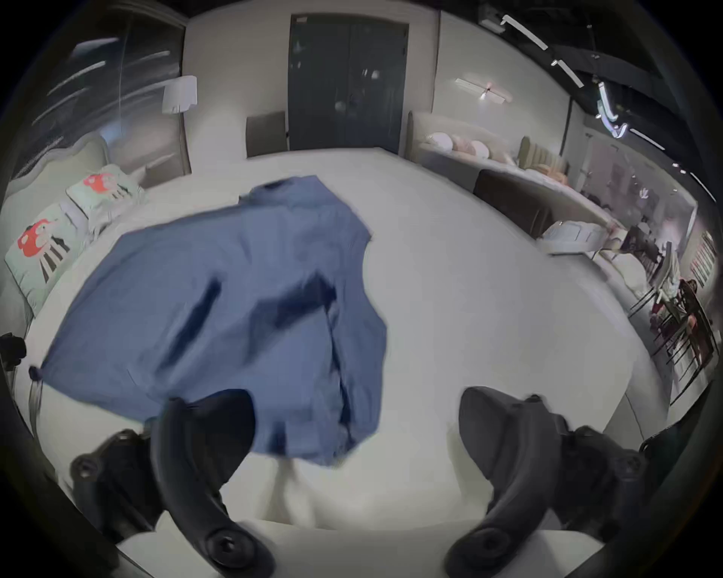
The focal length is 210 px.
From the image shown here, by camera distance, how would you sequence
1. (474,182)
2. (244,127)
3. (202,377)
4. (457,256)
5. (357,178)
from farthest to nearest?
(244,127), (474,182), (357,178), (457,256), (202,377)

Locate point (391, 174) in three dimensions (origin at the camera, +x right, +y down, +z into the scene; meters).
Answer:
(0.096, -0.374, 0.626)

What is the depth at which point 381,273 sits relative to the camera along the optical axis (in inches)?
9.91

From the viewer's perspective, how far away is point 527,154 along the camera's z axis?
8.331ft

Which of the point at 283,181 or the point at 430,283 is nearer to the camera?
the point at 430,283

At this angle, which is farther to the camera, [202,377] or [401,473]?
[202,377]

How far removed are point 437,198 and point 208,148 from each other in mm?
2828

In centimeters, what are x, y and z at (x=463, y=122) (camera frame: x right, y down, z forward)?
(146.4, -240.9, 221.2)

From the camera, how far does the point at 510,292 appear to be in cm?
24.3

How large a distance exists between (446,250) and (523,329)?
6.23 inches

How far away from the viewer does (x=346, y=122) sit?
2133 mm

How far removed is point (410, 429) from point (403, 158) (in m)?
3.221

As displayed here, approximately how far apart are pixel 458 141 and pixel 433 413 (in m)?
2.925

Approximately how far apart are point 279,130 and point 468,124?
2580mm

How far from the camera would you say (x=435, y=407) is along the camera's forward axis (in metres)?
0.150

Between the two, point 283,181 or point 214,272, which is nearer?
point 214,272

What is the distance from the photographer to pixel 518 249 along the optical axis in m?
0.334

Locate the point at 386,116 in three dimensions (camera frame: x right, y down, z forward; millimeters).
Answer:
(328, -2235, 2159)

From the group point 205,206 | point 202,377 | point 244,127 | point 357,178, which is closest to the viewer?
point 202,377

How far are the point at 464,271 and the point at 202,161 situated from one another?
3.035 m

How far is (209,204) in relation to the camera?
0.428m

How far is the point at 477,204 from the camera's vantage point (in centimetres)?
49.1

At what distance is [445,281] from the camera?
0.249 meters
